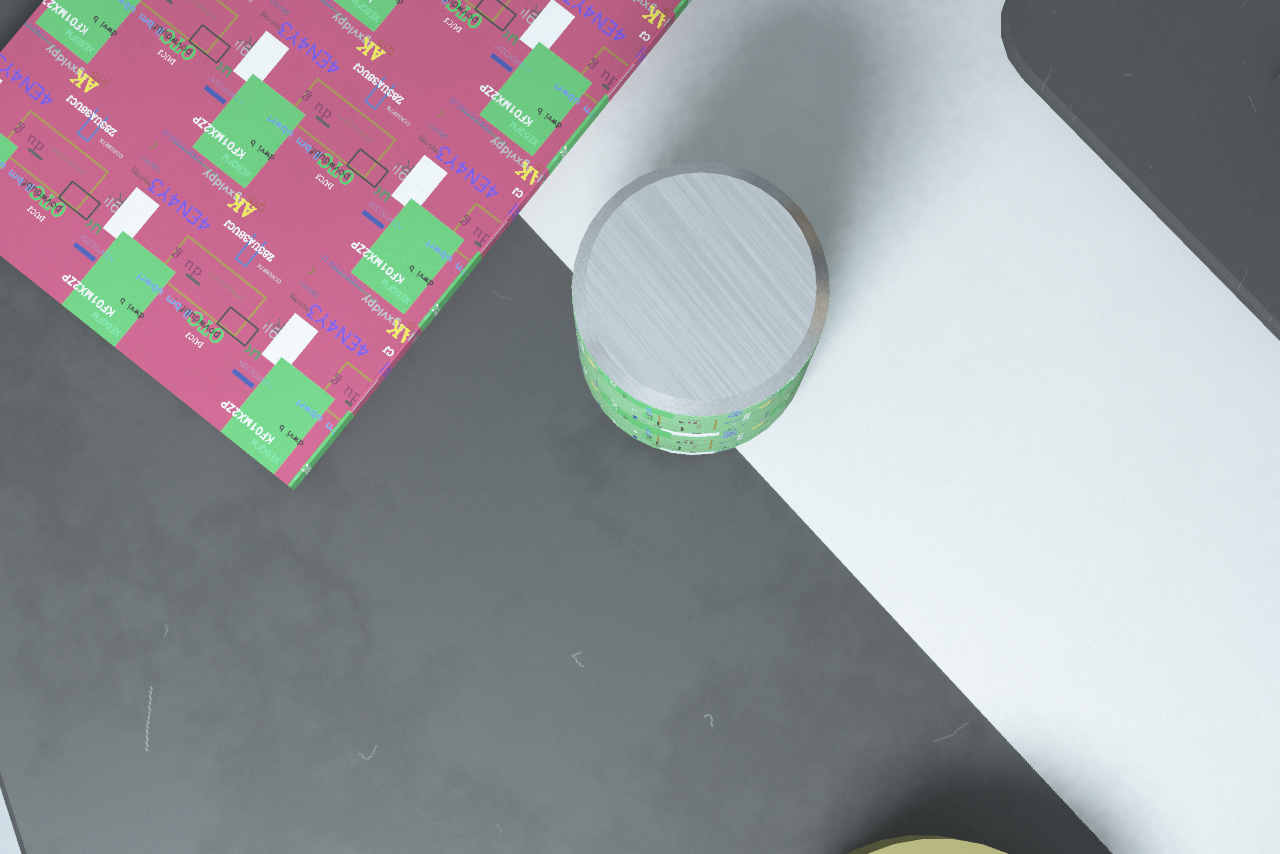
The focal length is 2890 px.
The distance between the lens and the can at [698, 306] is 82.4 cm.
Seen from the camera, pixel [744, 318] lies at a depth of 82.4 cm.
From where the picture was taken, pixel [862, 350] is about 93.4 cm away.
